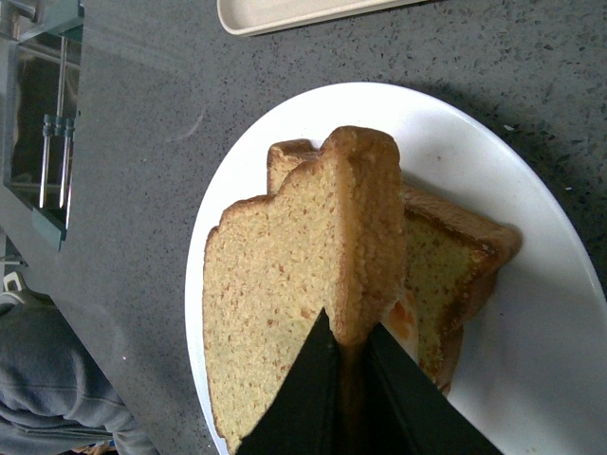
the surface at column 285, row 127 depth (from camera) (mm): 193
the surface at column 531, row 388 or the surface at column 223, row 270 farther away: surface at column 223, row 270
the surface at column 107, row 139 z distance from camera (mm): 456
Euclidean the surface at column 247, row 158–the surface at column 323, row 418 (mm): 174
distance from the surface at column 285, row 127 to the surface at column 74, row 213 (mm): 489
